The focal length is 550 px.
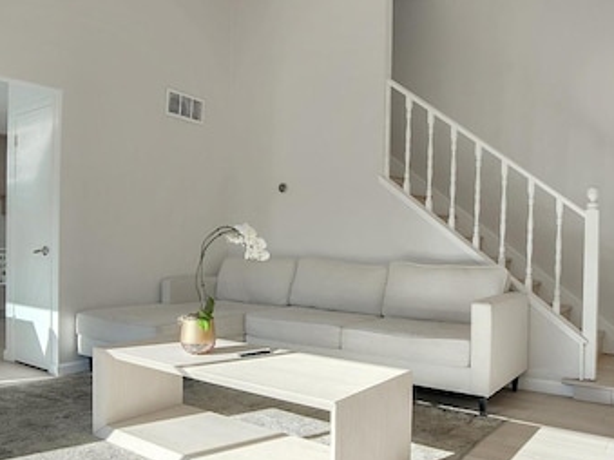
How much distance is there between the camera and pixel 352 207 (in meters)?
4.59

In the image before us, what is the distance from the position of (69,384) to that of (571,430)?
3069mm

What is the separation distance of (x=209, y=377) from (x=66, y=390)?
1.74m

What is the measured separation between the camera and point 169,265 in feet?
15.5

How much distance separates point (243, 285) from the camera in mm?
4708

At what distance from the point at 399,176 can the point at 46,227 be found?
3.00m

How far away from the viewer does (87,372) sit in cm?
398

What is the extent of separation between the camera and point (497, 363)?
3137 millimetres

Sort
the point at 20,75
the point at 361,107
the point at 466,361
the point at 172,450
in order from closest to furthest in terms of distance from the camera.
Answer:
the point at 172,450 < the point at 466,361 < the point at 20,75 < the point at 361,107

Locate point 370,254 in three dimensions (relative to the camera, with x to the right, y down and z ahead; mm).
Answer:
(513, 201, 4478)

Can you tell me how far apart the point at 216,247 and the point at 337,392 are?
3.39 metres

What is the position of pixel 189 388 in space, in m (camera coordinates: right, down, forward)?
(-0.77, 1.04, 3.57)

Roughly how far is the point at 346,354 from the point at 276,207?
1.88 m

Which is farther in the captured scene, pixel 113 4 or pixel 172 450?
pixel 113 4

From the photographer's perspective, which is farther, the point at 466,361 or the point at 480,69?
the point at 480,69

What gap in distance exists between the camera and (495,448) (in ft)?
8.60

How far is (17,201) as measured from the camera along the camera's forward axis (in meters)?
4.28

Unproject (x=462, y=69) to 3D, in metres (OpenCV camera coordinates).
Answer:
(1.49, -1.54, 5.30)

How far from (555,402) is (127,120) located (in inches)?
146

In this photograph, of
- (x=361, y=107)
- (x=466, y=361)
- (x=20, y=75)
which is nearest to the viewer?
(x=466, y=361)

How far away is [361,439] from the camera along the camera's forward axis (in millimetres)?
1972

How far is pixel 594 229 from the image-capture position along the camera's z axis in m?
3.50

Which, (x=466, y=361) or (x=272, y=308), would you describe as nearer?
(x=466, y=361)
